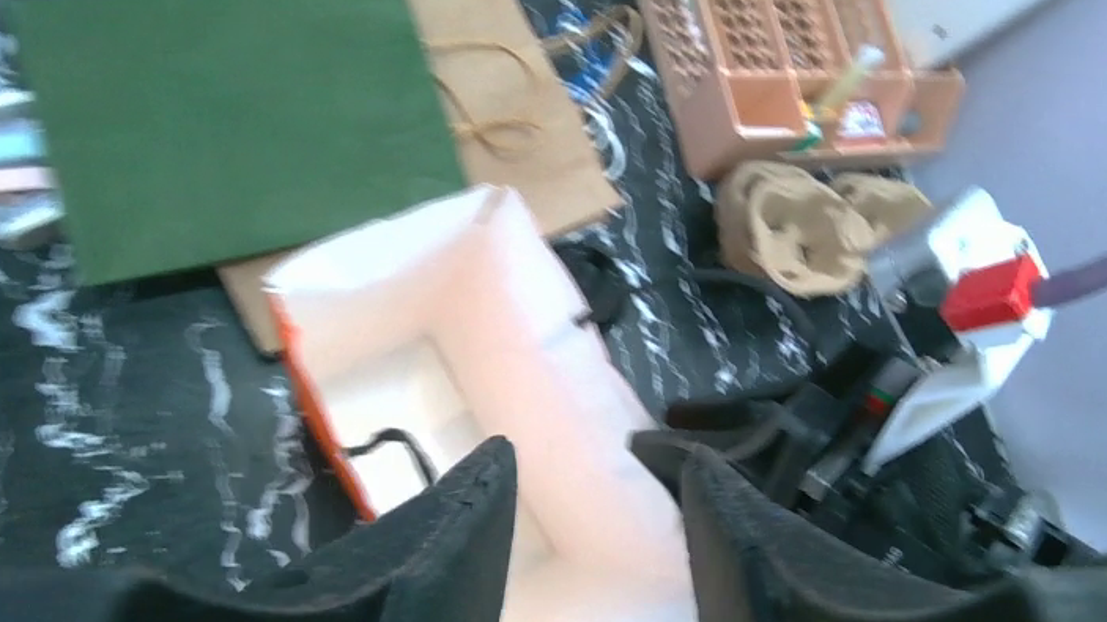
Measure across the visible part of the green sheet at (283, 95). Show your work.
Physical size ≈ 26.1 cm
Edge pixels: (47, 146), (426, 65)
Size in pixels = √((426 - 47)² + (146 - 65)²) = 388 px
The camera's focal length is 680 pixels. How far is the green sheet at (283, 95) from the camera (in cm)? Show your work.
Distance from the camera = focal length · physical size / size in pixels = 680 · 26.1 / 388 = 45.7 cm
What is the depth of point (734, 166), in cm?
67.4
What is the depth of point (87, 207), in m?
0.439
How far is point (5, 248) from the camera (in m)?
0.452
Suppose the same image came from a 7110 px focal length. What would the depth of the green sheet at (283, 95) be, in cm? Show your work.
Distance from the camera = focal length · physical size / size in pixels = 7110 · 26.1 / 388 = 478.3 cm
